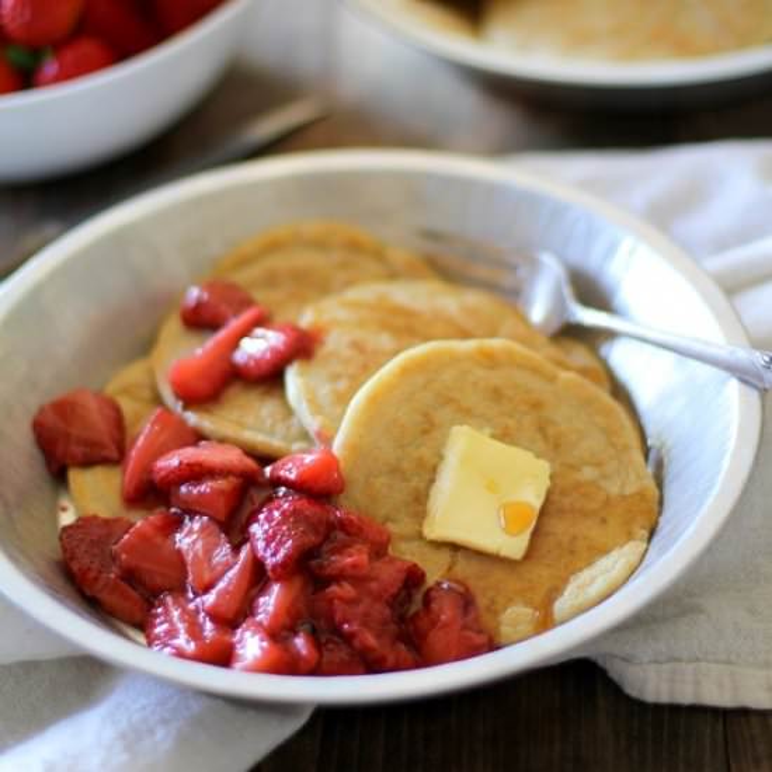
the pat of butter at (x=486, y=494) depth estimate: 0.473 metres.
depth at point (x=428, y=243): 0.579 metres.
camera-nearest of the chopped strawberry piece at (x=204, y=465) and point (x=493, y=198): The chopped strawberry piece at (x=204, y=465).
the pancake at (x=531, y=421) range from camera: 0.498 metres.
